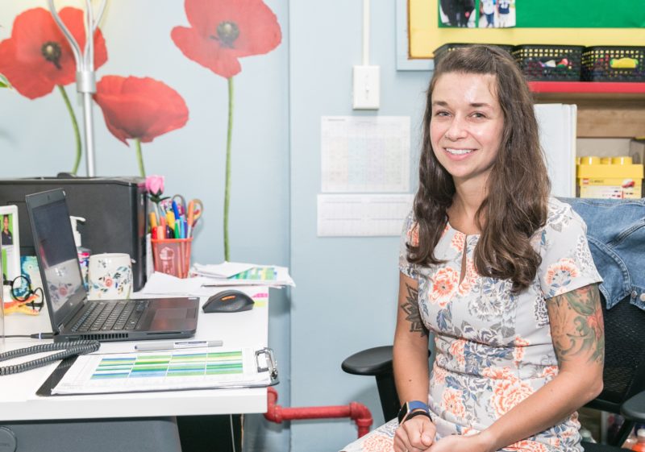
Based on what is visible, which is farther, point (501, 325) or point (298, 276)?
point (298, 276)

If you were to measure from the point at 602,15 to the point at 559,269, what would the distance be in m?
1.25

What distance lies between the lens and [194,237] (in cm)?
207

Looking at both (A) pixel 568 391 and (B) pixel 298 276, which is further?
(B) pixel 298 276

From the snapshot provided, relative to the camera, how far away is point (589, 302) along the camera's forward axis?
3.64 feet

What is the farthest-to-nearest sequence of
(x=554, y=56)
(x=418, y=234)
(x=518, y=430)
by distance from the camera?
(x=554, y=56) → (x=418, y=234) → (x=518, y=430)

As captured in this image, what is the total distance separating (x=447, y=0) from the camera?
193 cm

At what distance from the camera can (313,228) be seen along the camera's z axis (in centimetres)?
199

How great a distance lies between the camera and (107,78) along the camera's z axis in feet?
6.54

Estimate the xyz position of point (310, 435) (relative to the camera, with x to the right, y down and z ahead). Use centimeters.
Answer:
(-4, 69, 207)

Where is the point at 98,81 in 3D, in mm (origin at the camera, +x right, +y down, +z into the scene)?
(-712, -459, 1992)

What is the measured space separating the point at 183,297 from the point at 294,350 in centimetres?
63

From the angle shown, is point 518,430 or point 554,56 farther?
point 554,56

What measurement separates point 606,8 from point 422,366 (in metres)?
1.38

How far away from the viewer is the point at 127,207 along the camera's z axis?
1.61 m

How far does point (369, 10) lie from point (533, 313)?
1158 millimetres

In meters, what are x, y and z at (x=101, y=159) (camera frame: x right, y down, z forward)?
(-0.71, -0.22, 2.02)

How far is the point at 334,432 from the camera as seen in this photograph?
2068 millimetres

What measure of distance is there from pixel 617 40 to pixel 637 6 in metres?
0.13

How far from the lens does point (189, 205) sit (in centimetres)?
191

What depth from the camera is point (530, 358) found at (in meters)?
1.15

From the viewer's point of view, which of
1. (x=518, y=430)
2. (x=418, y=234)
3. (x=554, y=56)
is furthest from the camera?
(x=554, y=56)

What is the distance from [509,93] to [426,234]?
330 mm
